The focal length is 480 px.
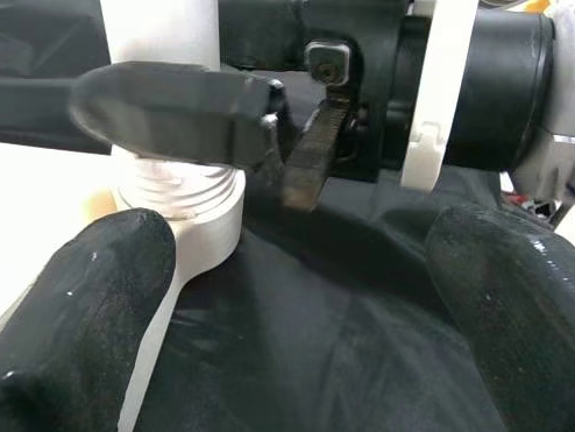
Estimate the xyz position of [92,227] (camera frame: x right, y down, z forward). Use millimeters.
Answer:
(-33, 2, 79)

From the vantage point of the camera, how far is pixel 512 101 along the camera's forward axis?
11.4 centimetres

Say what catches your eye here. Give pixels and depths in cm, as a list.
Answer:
- black cloth (350,333): 19.7 cm

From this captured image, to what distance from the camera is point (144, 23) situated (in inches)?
4.80

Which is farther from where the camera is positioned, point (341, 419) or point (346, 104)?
point (341, 419)

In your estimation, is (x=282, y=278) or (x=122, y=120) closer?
(x=122, y=120)

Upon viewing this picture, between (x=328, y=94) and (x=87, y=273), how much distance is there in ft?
0.27

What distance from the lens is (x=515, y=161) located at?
4.88 inches

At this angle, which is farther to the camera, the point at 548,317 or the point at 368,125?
the point at 368,125

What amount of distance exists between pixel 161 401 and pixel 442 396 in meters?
0.10

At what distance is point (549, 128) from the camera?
0.11 meters

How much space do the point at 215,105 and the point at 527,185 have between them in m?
0.08

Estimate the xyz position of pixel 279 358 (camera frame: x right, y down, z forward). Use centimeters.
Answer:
(-0.3, 5.6, 18.6)

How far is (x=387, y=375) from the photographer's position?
0.19 meters

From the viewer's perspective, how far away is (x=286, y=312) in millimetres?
200

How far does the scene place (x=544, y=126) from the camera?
4.54 inches

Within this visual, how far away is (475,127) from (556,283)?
62 mm

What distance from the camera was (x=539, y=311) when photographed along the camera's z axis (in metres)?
0.07
